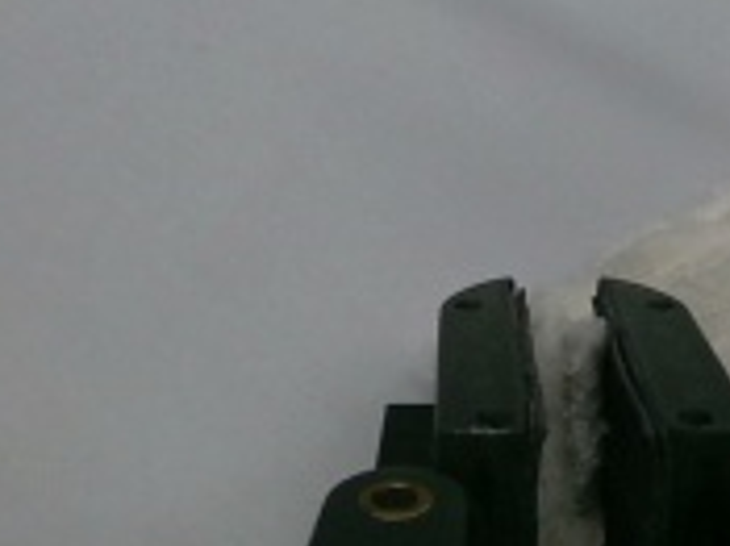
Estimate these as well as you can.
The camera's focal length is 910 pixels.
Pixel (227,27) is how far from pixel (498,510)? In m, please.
Straight line: 0.113 meters.
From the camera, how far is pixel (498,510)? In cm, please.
The depth is 7.5 centimeters.
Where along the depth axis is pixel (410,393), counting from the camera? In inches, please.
Somewhere near 4.9 inches.
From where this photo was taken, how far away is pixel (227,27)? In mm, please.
162 millimeters from the camera.
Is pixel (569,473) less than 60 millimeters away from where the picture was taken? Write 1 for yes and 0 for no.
0
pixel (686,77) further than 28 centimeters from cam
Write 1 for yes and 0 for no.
0
